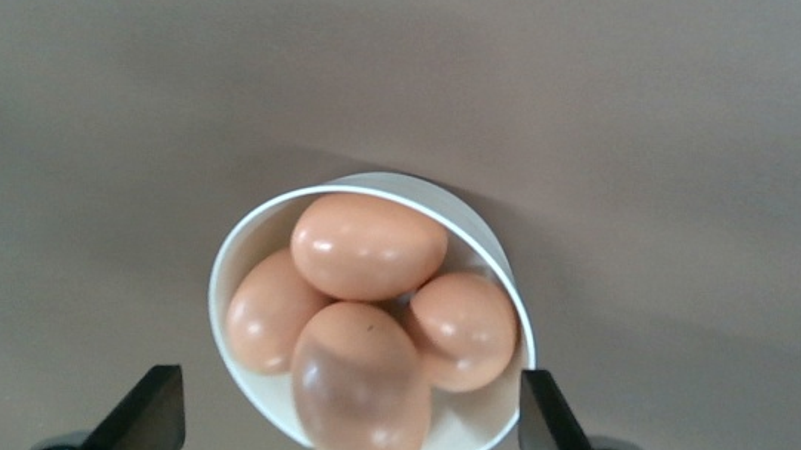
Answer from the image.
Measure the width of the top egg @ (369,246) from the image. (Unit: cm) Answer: 3.6 centimeters
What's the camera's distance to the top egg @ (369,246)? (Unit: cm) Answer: 18.5 centimeters
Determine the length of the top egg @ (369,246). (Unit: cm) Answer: 5.2 centimeters
